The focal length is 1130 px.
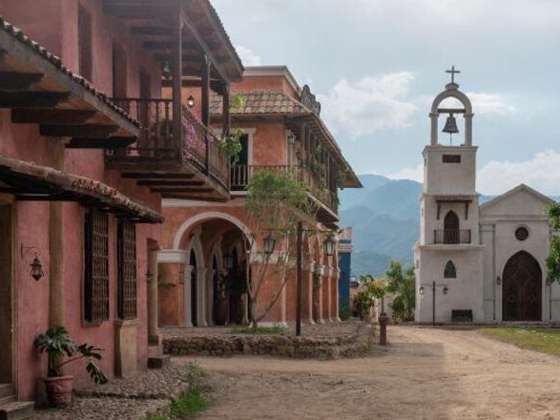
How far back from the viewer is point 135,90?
61.1 feet

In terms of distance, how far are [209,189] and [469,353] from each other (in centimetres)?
1126

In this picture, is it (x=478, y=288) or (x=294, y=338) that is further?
(x=478, y=288)

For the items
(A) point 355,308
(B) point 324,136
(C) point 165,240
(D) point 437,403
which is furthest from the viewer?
(A) point 355,308

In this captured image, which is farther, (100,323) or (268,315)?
(268,315)

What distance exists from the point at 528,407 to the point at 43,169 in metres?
7.36

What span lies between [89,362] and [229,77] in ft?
30.3

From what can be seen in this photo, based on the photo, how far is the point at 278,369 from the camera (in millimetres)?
21339

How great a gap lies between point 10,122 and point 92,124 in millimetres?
1169

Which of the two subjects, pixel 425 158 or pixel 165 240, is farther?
pixel 425 158

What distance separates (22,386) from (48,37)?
13.8 ft

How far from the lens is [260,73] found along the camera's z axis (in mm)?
35333

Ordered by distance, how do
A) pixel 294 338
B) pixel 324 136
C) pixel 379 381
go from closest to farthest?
pixel 379 381
pixel 294 338
pixel 324 136

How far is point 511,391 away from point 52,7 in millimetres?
8762

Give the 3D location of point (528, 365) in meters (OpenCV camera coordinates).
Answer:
(5.26, 3.28, 23.52)

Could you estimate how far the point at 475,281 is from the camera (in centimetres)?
5685

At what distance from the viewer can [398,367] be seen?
23006 mm

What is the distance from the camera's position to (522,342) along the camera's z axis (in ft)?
113

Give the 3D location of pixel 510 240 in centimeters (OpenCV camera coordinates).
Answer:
(1200, 157, 5787)

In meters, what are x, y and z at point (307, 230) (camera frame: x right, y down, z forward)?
(0.81, 0.59, 32.60)

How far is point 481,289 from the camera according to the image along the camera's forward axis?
57.0m

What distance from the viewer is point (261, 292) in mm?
33016

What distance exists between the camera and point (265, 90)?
34165 millimetres
